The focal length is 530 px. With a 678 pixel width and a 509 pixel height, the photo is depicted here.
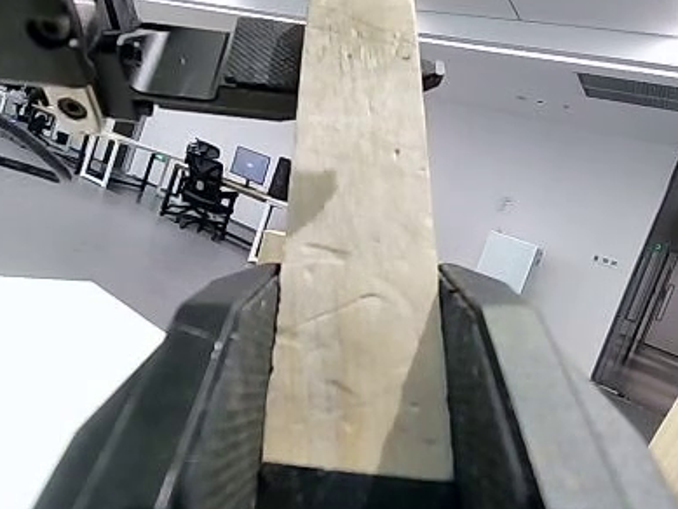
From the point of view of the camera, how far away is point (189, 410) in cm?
6.3

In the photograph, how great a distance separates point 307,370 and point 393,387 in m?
0.014

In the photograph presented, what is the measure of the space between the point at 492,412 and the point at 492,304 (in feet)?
0.063

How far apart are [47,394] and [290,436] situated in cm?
48.5

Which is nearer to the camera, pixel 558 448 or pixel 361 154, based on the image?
pixel 558 448

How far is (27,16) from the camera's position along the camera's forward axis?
0.354ft

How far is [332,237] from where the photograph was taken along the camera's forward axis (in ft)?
0.329

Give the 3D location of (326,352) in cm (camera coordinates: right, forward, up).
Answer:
(-0.2, 9.0, -1.7)

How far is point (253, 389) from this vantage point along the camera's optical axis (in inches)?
3.17

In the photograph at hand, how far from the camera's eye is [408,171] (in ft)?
0.351

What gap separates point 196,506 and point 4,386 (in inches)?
19.86

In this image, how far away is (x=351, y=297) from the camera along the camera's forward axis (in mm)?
95

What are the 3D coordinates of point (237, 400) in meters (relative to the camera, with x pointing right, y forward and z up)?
(-0.013, 0.072, -0.019)

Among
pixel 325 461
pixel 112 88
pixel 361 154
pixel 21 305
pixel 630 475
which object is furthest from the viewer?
pixel 21 305

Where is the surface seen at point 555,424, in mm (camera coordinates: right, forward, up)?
(25, 60, -20)

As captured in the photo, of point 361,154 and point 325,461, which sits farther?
point 361,154

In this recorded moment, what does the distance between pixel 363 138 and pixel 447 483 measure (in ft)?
0.222

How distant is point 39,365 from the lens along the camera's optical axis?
0.530 m

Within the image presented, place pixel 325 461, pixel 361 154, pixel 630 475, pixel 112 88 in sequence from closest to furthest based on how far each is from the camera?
pixel 630 475, pixel 325 461, pixel 361 154, pixel 112 88

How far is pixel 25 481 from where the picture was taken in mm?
379

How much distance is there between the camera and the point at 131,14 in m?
0.142

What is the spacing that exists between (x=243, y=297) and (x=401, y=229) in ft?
0.114

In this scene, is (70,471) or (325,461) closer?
(70,471)
